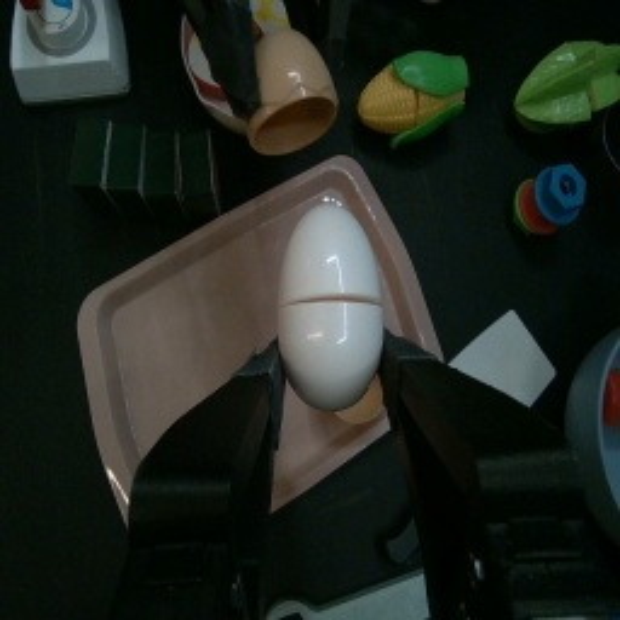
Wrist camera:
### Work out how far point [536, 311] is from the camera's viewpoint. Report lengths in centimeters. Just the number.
27.4

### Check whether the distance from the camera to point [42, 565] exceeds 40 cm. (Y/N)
N

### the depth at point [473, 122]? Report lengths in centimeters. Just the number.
30.9

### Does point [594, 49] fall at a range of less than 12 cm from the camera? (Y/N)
N

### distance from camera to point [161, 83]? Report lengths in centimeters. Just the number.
30.5

